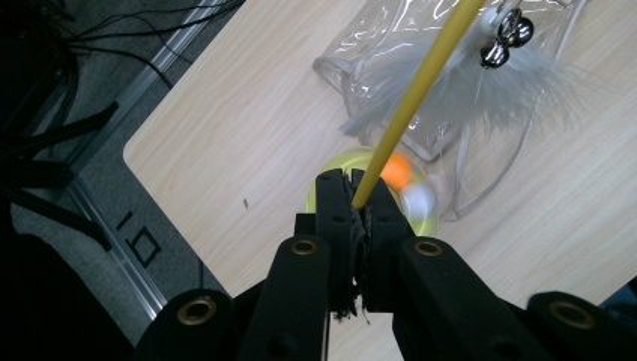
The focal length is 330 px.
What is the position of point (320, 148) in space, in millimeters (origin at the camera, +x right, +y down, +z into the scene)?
(3, -45, 450)

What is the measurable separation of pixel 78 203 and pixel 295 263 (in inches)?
64.14

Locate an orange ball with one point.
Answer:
[394,170]

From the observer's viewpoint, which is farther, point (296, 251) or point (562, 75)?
point (562, 75)

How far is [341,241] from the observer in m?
0.087

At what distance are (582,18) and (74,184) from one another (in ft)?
5.506

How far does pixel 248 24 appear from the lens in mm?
482

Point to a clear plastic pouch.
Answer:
[391, 51]

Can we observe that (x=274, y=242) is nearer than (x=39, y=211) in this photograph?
Yes

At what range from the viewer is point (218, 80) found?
19.38 inches

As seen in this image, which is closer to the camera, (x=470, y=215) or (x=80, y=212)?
(x=470, y=215)

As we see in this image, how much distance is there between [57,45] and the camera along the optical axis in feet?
4.464

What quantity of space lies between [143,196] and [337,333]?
1.116m

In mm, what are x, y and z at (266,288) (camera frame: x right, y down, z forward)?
(-10, 20, 61)

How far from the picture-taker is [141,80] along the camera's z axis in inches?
51.34

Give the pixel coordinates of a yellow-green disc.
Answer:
(338, 161)

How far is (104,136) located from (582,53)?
5.027 ft

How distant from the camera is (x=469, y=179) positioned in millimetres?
402

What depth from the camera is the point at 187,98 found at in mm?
506

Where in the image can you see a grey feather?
(481, 97)

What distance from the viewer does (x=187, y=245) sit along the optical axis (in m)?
1.226
